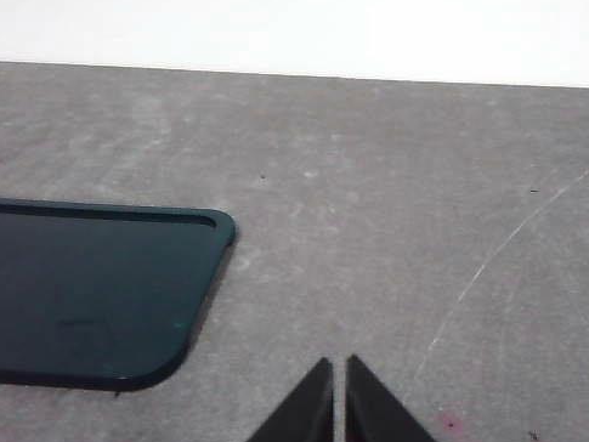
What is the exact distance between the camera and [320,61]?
696 mm

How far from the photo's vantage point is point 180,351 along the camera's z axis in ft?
0.933

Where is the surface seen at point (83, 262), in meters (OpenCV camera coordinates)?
(-0.133, 0.027, 0.357)

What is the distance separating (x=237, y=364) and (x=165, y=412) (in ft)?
0.138

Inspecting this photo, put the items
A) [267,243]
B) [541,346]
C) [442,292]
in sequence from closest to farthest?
1. [541,346]
2. [442,292]
3. [267,243]

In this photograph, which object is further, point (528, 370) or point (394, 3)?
point (394, 3)

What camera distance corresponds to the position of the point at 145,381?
0.886ft

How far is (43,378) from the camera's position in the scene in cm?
27.3

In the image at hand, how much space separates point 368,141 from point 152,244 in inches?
9.86

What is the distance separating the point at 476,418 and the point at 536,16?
21.58 inches

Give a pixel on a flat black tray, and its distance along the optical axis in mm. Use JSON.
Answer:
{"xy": [66, 288], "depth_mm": 334}

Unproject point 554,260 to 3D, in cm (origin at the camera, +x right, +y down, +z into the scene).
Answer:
(17.6, 2.7, 35.9)

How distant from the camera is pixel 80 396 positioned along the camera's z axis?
267 millimetres

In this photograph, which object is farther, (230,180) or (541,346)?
(230,180)

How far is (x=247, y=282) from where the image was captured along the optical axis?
34.3 centimetres

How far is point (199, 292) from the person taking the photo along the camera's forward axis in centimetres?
32.4

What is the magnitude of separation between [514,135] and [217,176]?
0.992 feet

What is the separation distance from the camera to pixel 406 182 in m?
0.460
